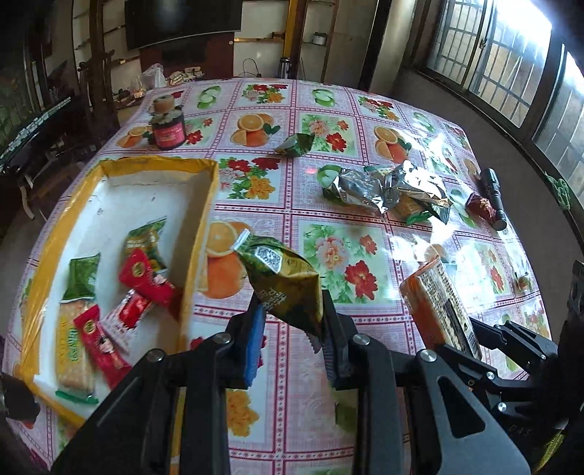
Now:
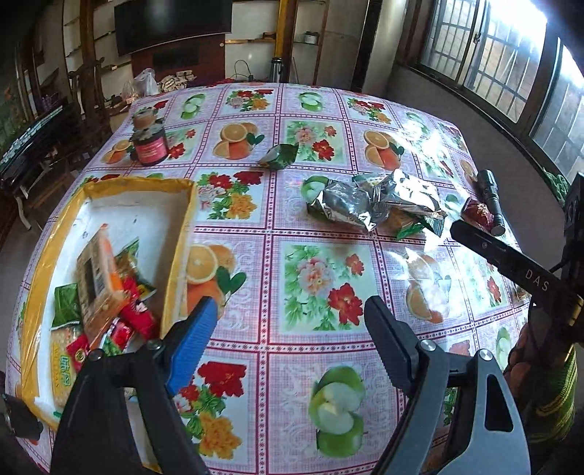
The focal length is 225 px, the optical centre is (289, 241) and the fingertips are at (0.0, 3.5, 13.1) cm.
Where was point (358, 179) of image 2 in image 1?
[369, 170]
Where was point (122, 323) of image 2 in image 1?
[138, 294]
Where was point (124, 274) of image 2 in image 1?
[141, 248]
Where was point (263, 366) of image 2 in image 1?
[283, 336]
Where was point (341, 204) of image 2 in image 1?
[355, 188]
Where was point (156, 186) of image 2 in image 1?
[176, 166]
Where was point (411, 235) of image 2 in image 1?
[419, 222]
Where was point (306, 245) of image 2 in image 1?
[323, 225]
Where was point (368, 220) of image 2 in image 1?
[381, 204]
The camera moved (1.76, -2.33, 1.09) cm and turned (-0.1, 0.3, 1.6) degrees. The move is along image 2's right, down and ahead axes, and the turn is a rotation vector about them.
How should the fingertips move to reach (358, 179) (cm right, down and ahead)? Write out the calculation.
Same point in image 1: (369, 170)
Lens distortion: too large to triangulate
Estimated depth ≈ 29.0 cm
Right of the camera ≈ 9.4 cm
Down from the camera ≈ -8.4 cm
Offset = (right, down, depth) - fingertips = (9.4, -8.4, 29.0) - (0.0, 3.5, 13.1) = (9.4, -11.9, 15.9) cm
If I closed now, would that point be between the fingertips? no
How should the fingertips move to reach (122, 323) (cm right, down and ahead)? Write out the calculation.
Same point in image 1: (138, 294)
Lens distortion: too large to triangulate
Estimated depth ≈ 14.2 cm
Right of the camera ≈ -14.1 cm
Down from the camera ≈ 6.9 cm
Offset = (right, down, depth) - fingertips = (-14.1, 6.9, 14.2) - (0.0, 3.5, 13.1) = (-14.1, 3.4, 1.1) cm
If I closed now, would that point be between the fingertips? no
